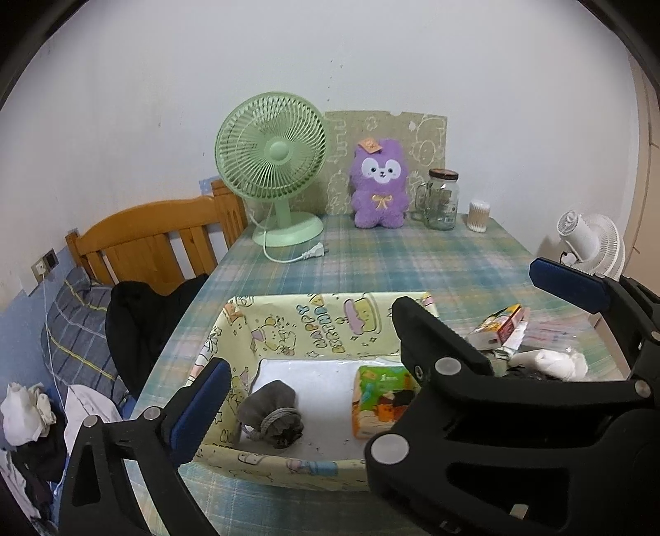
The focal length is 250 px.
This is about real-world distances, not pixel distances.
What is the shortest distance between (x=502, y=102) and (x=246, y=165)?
0.691 meters

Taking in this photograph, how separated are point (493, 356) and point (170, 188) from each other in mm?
873

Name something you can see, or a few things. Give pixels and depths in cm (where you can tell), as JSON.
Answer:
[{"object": "snack packet", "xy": [501, 326], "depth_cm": 24.4}, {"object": "grey drawstring pouch", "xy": [270, 414], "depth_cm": 18.9}, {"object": "colourful tissue pack", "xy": [382, 402], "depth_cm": 21.0}, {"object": "purple plush", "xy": [380, 186], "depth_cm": 53.4}, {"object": "glass jar", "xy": [441, 200]}, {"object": "green fan", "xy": [274, 165], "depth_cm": 40.5}]

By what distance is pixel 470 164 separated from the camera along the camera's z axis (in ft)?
1.862

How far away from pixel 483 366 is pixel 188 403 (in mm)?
95

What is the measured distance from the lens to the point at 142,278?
0.788 meters

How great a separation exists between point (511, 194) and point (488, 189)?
0.092 metres

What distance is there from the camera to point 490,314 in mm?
327

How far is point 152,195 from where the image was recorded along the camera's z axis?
624 mm

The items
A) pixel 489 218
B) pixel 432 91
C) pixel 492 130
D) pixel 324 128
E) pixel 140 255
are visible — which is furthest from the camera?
pixel 140 255

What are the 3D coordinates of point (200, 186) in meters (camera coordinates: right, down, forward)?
(-0.382, -0.296, 0.622)

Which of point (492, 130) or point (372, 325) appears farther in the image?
point (492, 130)

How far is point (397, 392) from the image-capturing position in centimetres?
21.3

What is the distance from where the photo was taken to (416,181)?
2.014 ft

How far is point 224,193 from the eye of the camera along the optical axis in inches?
23.78

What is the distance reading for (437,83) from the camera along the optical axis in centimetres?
44.3

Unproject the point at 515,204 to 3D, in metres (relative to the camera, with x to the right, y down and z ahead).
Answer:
(0.578, -0.264, 0.616)

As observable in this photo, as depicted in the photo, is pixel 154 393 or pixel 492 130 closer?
pixel 154 393
